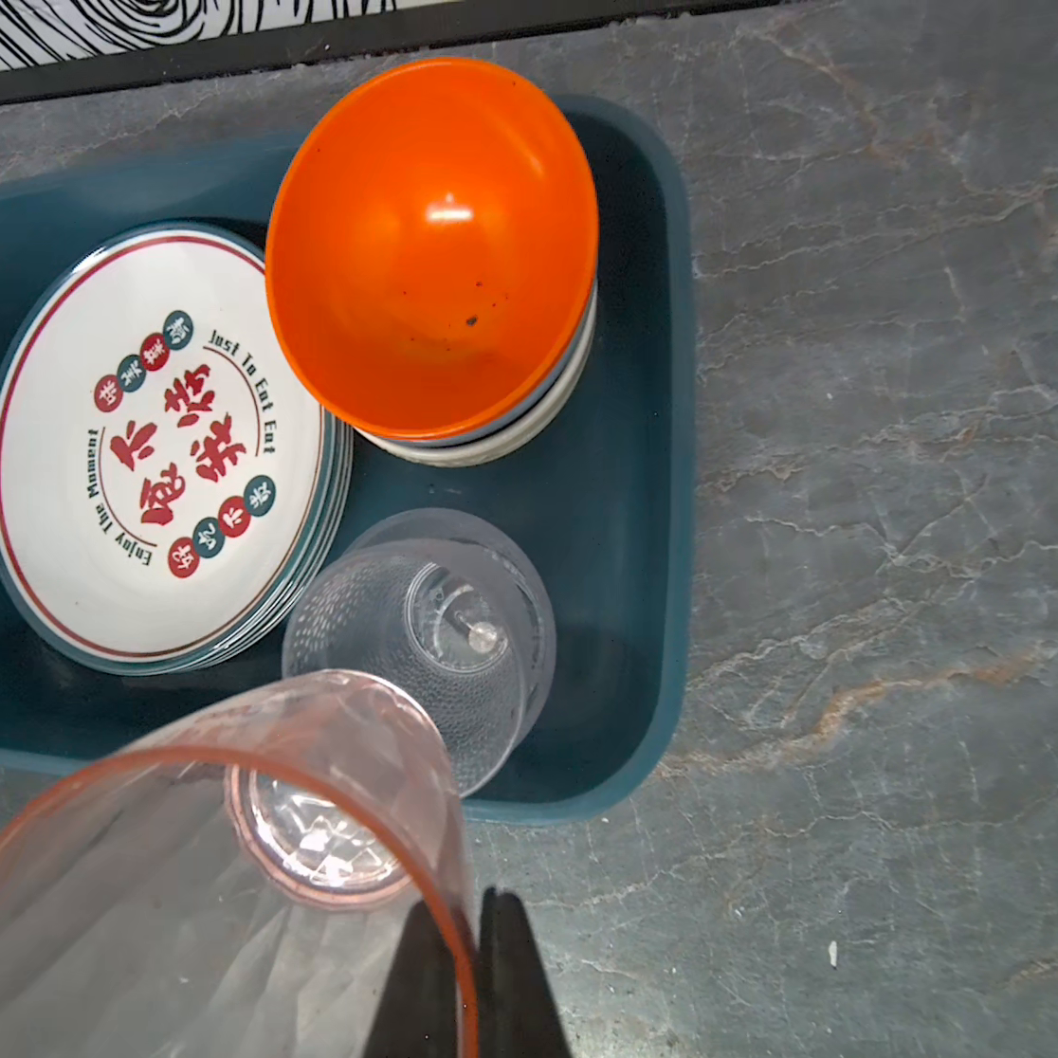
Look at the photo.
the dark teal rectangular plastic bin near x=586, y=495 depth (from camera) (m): 0.289
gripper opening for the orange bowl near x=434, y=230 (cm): 11.2
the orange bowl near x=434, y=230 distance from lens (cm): 23.0
